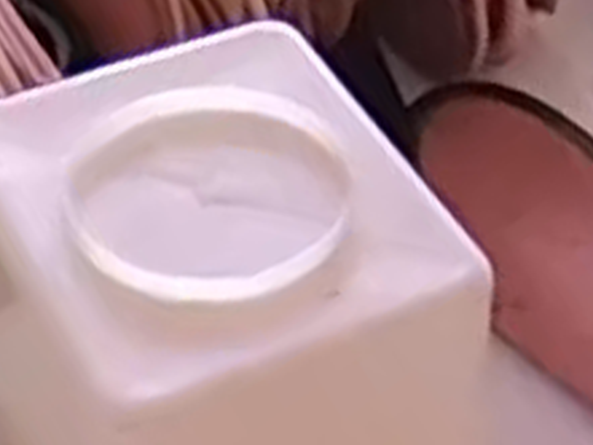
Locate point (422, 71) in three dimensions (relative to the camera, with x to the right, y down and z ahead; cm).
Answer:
(4.6, -5.5, 59.7)

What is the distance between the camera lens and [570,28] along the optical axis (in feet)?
2.01

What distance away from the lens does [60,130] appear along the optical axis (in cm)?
40.0

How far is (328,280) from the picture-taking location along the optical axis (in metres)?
0.37

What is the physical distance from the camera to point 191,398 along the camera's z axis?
0.36m

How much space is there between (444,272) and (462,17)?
0.717 ft

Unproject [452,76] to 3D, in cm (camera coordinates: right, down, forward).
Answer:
(5.5, -5.1, 58.2)

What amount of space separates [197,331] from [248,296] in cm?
1.4

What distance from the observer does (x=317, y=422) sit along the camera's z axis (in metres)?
0.37

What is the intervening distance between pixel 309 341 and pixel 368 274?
2.0cm

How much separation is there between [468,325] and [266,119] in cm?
7.2

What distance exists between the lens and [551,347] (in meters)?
0.51

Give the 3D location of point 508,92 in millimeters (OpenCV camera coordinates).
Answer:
(74, -45, 575)

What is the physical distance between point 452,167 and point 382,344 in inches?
7.76

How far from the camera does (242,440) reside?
367 millimetres

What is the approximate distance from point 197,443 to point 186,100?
0.09m

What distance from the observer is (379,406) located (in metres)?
0.37

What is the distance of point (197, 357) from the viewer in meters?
0.36
